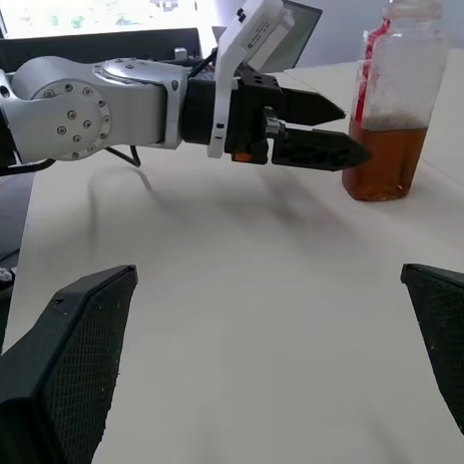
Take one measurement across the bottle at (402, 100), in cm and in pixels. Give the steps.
True span ≈ 6.2 cm
Edge pixels: (358, 91), (433, 107)
Span in the image = √((433 − 358)² + (107 − 91)²) = 77 px
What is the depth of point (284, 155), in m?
0.290
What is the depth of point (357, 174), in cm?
34.1
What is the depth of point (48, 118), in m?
0.254
